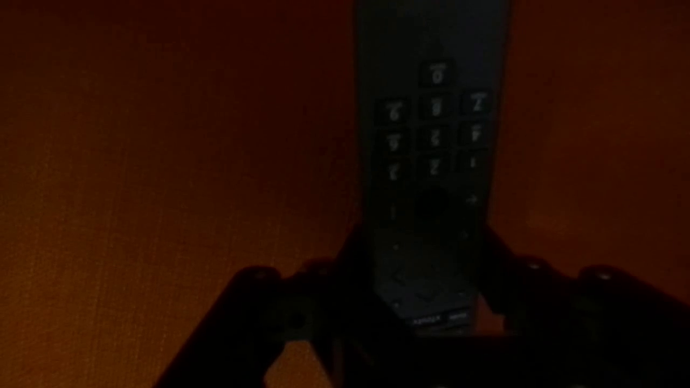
Prompt: depth of point 4,330
Response: About 188 millimetres.

Prompt: depth of the black remote control at 434,151
Response: About 124 millimetres.

Prompt: depth of point 478,90
Response: About 118 millimetres.

Prompt: depth of point 300,174
Response: About 185 millimetres.

Prompt: depth of point 629,143
Response: About 197 millimetres.

